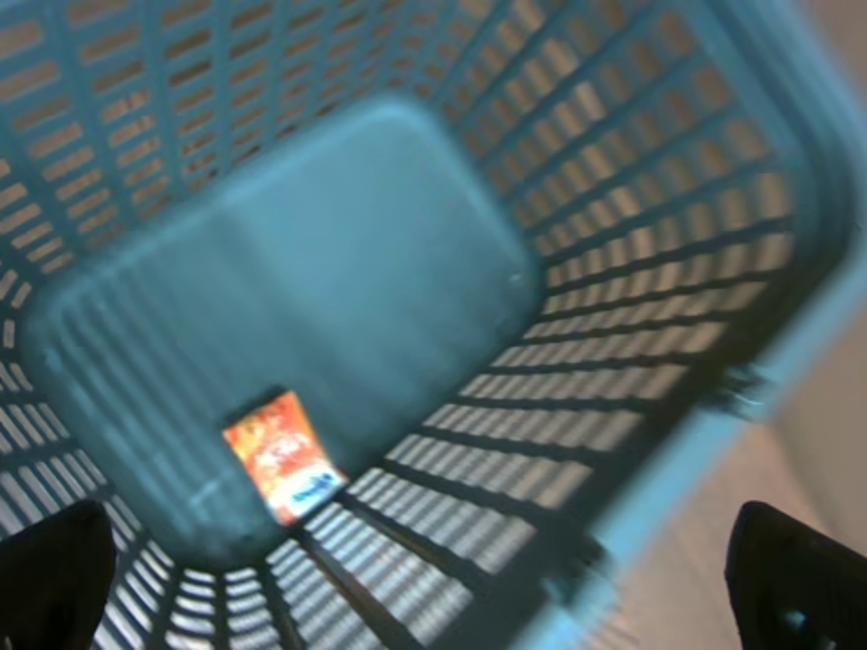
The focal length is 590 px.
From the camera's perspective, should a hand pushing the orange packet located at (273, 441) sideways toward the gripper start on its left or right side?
Left
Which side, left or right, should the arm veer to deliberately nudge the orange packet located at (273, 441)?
Left
